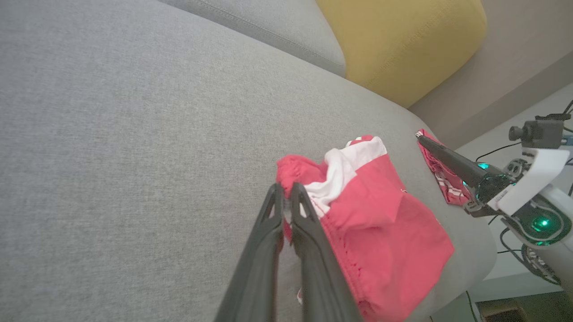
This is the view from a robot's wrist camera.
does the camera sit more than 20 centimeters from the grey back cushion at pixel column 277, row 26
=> Yes.
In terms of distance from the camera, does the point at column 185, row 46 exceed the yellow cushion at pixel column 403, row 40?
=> No.
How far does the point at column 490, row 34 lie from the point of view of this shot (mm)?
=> ~687 millimeters.
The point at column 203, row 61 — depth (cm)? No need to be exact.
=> ~27 centimeters.
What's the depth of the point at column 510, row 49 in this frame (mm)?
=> ~644 millimeters.
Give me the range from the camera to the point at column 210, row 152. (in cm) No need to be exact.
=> ~21 centimeters.
